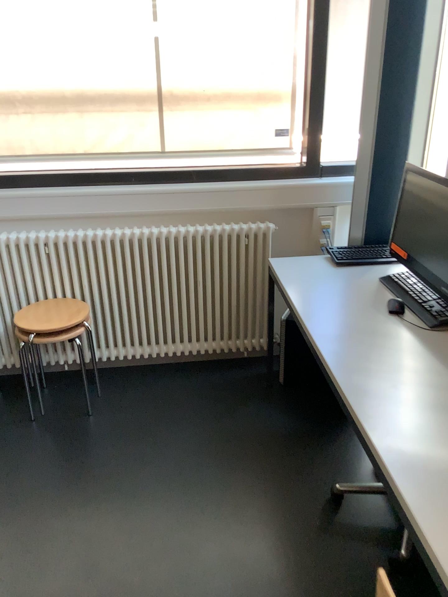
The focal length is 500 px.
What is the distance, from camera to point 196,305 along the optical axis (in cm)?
273

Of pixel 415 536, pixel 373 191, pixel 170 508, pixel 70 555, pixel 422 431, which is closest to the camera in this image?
pixel 415 536

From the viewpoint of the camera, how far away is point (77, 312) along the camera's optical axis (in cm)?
246

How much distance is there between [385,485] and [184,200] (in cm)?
176

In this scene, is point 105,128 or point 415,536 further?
point 105,128

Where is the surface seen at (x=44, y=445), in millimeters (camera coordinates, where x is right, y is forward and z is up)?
(-820, 2275, -704)

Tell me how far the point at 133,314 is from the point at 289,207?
1024mm

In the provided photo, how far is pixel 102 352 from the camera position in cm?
277

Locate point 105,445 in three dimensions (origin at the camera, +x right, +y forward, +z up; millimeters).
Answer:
(-540, 2271, -703)

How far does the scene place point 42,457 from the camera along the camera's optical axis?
7.23ft

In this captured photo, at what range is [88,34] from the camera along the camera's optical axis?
2428 mm

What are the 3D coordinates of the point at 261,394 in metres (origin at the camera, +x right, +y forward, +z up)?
(0.20, 2.63, -0.54)

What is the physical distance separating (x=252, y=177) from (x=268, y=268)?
0.48 m

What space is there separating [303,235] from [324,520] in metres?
1.45

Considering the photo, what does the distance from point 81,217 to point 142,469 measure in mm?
1274

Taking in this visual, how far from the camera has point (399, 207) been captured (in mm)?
2027

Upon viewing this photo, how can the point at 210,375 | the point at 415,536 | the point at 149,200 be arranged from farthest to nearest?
the point at 210,375, the point at 149,200, the point at 415,536

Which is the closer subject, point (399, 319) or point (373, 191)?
point (399, 319)

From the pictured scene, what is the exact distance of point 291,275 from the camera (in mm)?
2223

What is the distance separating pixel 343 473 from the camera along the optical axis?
2.10 m

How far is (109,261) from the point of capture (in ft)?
8.55

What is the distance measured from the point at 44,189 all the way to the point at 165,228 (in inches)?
24.5

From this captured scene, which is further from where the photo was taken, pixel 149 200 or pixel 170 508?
pixel 149 200
